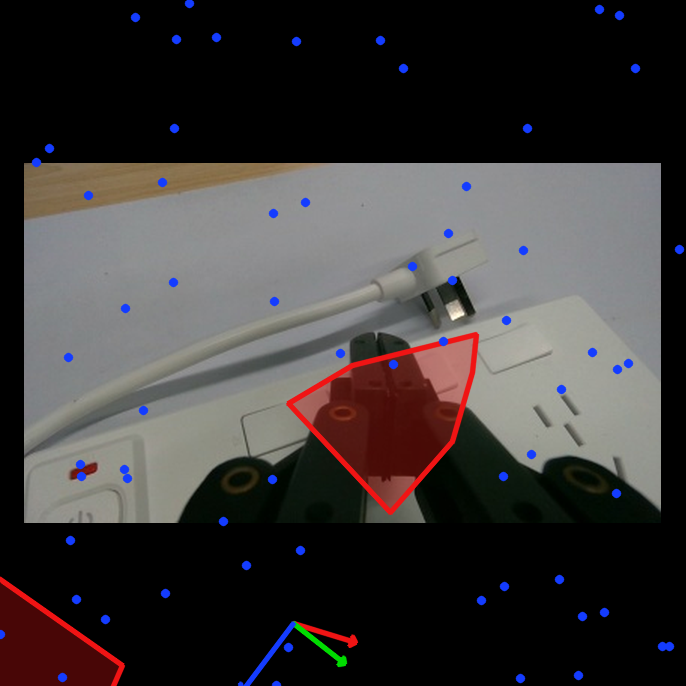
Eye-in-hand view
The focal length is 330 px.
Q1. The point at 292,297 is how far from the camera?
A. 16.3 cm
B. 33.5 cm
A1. A. 16.3 cm

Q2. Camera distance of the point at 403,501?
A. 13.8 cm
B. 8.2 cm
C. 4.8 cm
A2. B. 8.2 cm

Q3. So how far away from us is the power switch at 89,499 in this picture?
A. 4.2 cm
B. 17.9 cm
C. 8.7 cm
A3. C. 8.7 cm

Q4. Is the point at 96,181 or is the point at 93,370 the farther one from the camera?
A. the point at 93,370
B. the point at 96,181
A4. B. the point at 96,181

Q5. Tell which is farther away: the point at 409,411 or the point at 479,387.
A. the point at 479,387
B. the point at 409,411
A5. A. the point at 479,387

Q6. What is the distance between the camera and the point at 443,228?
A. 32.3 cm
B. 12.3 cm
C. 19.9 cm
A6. C. 19.9 cm

